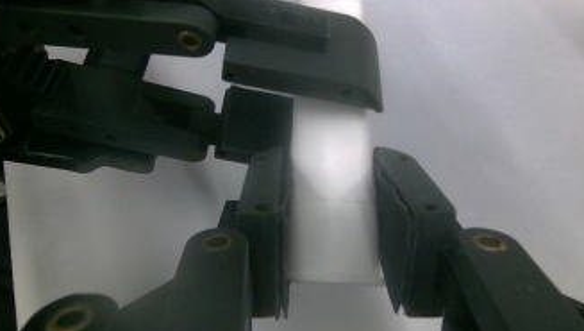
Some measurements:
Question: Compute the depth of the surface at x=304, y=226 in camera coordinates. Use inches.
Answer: 3 in

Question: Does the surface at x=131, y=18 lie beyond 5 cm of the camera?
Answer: Yes

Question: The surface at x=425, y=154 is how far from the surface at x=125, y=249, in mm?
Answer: 139 mm

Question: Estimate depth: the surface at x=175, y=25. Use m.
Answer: 0.08 m

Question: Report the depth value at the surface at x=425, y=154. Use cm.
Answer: 17 cm

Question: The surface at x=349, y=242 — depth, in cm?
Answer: 8 cm

